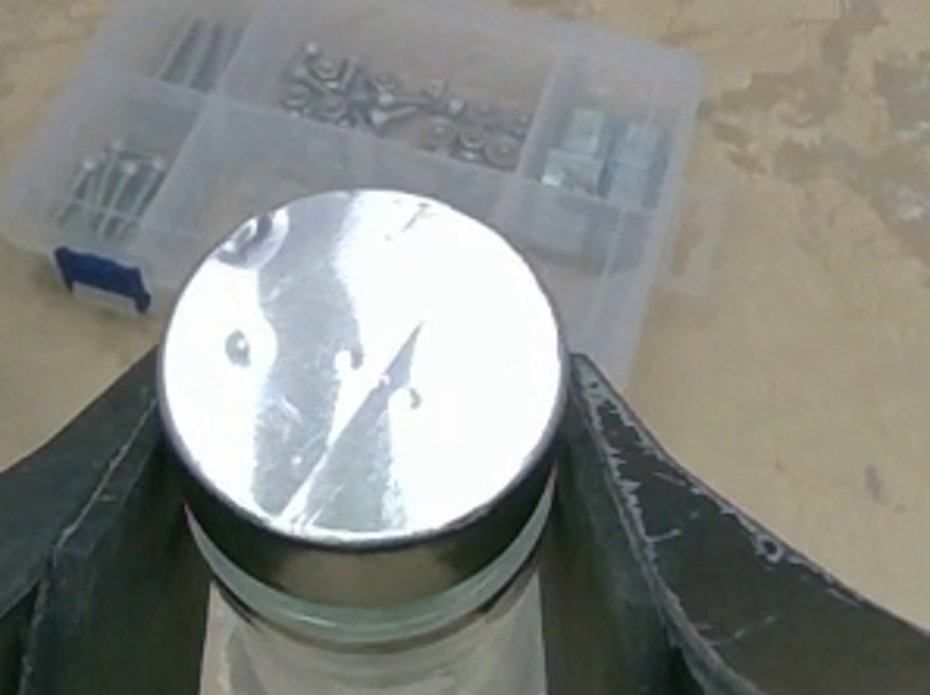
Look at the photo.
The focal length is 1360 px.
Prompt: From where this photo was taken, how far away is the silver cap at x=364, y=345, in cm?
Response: 11 cm

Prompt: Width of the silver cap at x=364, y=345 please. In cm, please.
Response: 3 cm

